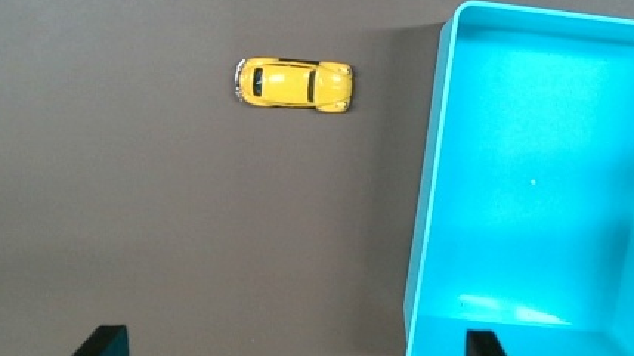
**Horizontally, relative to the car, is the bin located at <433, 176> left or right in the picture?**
right

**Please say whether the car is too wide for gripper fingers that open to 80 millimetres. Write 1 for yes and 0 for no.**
0

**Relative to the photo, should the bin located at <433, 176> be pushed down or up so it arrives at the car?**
up

